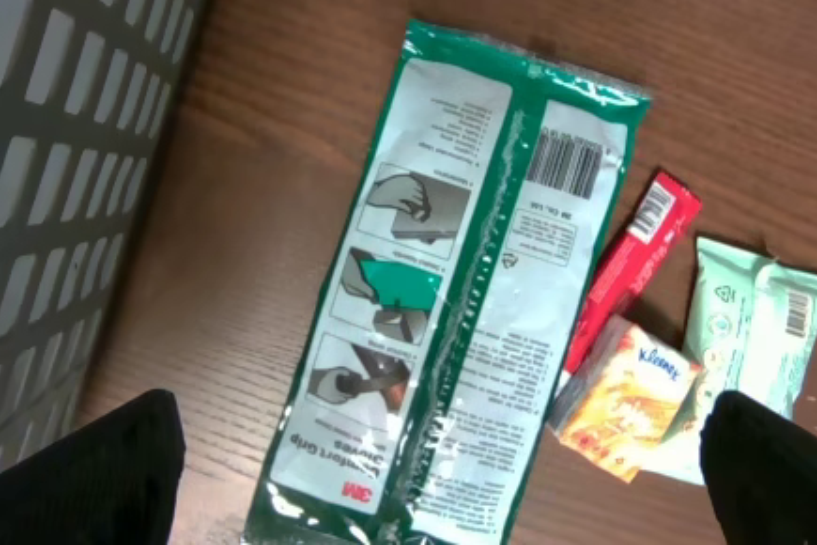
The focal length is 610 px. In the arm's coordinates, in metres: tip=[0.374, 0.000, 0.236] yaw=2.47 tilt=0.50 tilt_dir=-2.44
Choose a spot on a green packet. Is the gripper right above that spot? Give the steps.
Green packet: at (400, 457)
Where the gripper would land: (391, 285)
Gap right in the image: about 0.006 m
Gap up in the image: about -0.090 m
Image right, in the arm's axes = (cos(yaw), sin(yaw)) = (cos(2.47), sin(2.47)) = (-0.783, 0.622)
Image up, in the arm's axes = (-sin(yaw), cos(yaw)) = (-0.622, -0.783)
Move = gap right * image right + gap up * image up = 0.006 * (-0.783, 0.622) + (-0.090) * (-0.622, -0.783) = (0.051, 0.074) m
Goal = tip + move = (0.374, 0.000) + (0.051, 0.074) = (0.425, 0.074) m
Length of the move = sqrt(0.051^2 + 0.074^2) = 0.090 m
Lined up (within 0.02 m)? 0.090 >= 0.02, so no
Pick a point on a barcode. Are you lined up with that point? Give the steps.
Barcode: at (568, 160)
Where the gripper would land: (391, 285)
Gap right in the image: about 0.093 m
Gap up in the image: about 0.068 m
Image right, in the arm's axes = (cos(yaw), sin(yaw)) = (cos(2.47), sin(2.47)) = (-0.783, 0.622)
Image up, in the arm's axes = (-sin(yaw), cos(yaw)) = (-0.622, -0.783)
Move = gap right * image right + gap up * image up = 0.093 * (-0.783, 0.622) + 0.068 * (-0.622, -0.783) = (-0.115, 0.005) m
Goal = tip + move = (0.374, 0.000) + (-0.115, 0.005) = (0.259, 0.005) m
Length of the move = sqrt((-0.115)^2 + 0.005^2) = 0.115 m
Lined up (within 0.02 m)? 0.115 >= 0.02, so no
